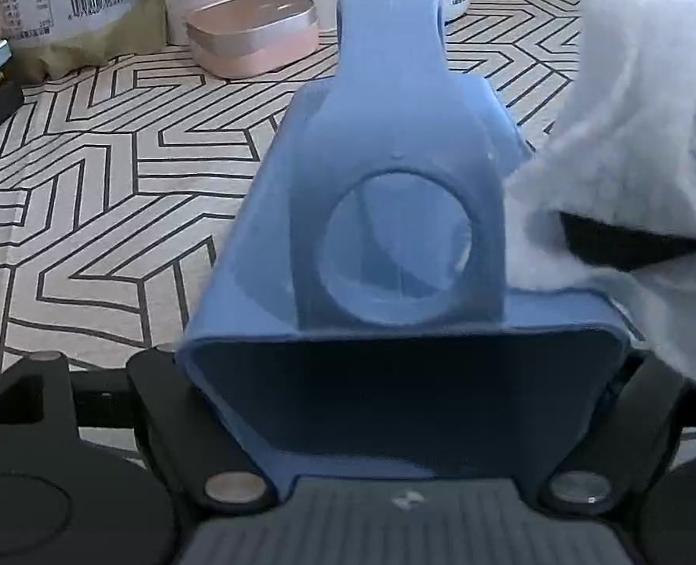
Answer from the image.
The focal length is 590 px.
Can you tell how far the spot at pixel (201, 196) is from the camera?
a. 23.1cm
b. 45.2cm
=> a. 23.1cm
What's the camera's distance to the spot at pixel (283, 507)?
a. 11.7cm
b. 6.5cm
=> b. 6.5cm
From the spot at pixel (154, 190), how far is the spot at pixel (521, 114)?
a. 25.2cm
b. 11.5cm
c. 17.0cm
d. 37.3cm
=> c. 17.0cm
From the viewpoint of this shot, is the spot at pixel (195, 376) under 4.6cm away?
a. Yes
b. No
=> b. No
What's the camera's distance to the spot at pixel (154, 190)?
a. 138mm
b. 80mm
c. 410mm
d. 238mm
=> d. 238mm
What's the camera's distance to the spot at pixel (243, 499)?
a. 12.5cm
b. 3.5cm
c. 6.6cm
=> c. 6.6cm
